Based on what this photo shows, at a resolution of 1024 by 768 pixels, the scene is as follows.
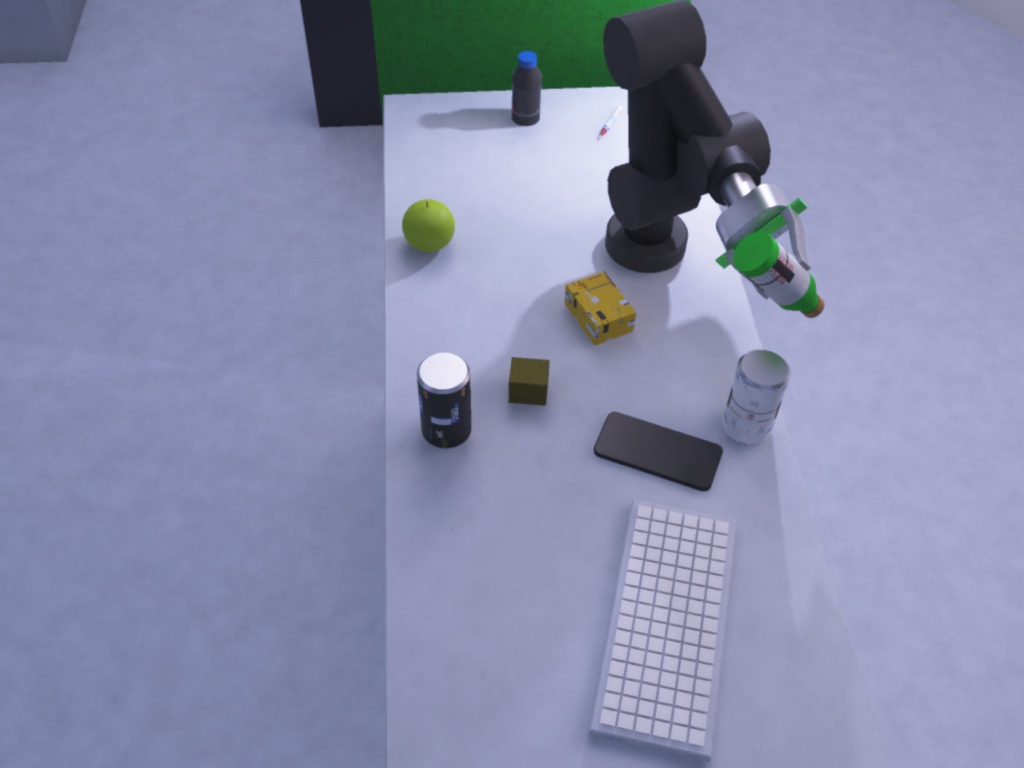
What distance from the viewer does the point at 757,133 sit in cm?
143.6

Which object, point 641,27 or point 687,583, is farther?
point 641,27

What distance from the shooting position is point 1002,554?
2346 mm

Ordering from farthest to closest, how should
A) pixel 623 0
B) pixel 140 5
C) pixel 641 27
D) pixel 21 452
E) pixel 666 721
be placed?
pixel 140 5 > pixel 21 452 > pixel 623 0 > pixel 641 27 > pixel 666 721

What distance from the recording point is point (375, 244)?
9.670 feet

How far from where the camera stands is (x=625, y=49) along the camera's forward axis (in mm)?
1363

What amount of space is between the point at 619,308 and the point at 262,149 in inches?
80.53

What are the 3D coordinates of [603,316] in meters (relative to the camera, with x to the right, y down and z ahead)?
(0.127, -0.094, 1.466)

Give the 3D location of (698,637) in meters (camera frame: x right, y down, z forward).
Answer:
(0.210, 0.286, 1.188)

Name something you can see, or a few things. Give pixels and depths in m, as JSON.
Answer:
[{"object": "block", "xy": [528, 381], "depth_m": 1.385}, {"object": "bottle", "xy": [777, 274], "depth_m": 1.247}]

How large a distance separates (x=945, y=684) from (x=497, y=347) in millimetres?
1308

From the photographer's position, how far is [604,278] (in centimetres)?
151.3

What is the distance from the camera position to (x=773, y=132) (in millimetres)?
3293

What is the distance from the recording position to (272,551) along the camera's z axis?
232.4cm

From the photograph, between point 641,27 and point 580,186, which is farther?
point 580,186

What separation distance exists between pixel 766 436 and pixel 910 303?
5.453 ft

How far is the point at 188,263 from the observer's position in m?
2.889

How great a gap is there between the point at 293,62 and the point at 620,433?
2.550m
